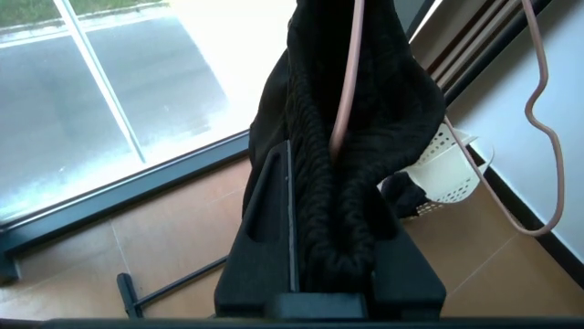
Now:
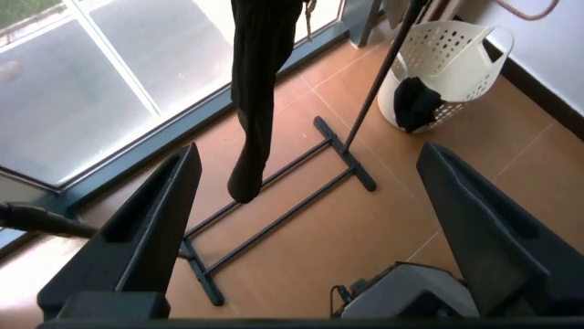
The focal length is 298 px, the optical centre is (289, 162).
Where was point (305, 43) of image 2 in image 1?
hidden
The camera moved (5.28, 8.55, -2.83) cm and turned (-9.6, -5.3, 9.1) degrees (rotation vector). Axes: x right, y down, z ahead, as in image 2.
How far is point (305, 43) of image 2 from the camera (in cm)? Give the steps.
Match in image 1: hidden, so can't triangulate
Estimated depth ≈ 147.1 cm
